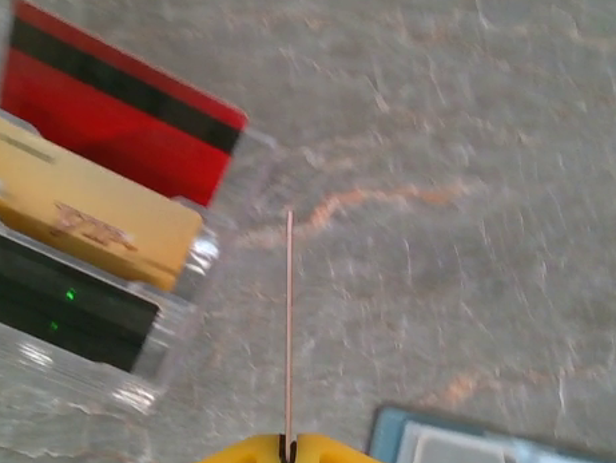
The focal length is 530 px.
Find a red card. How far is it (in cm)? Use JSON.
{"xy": [95, 101], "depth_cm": 18.6}
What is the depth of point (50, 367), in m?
0.226
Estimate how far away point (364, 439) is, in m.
0.254
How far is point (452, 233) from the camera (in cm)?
27.4
